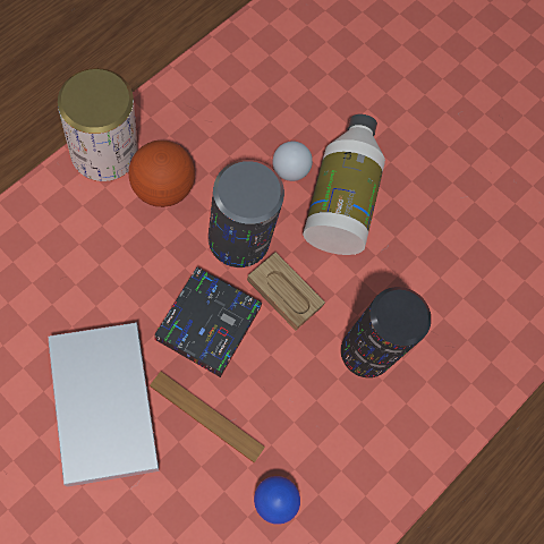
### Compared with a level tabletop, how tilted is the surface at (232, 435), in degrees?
around 1 degree

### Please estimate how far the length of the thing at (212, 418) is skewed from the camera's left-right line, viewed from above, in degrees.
around 34 degrees

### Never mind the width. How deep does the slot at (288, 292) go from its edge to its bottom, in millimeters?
around 10 mm

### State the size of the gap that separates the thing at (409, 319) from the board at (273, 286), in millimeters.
around 37 mm

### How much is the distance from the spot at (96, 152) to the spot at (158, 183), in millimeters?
around 69 mm

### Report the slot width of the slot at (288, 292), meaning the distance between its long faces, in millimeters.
around 20 mm

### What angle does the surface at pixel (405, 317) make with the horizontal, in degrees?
around 0 degrees

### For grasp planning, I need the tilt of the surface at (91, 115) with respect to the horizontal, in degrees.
around 0 degrees

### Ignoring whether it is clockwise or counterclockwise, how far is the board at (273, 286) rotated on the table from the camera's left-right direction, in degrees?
around 46 degrees

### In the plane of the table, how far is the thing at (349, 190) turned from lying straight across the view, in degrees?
around 76 degrees

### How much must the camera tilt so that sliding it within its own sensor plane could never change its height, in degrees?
around 21 degrees

